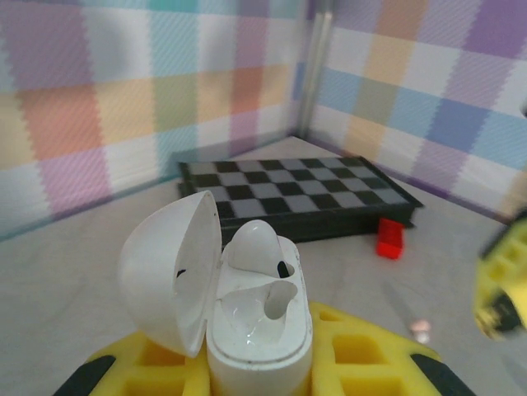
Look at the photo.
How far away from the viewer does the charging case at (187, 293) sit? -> 7 cm.
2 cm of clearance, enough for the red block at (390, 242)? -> Nope
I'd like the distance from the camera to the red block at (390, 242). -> 44 cm.
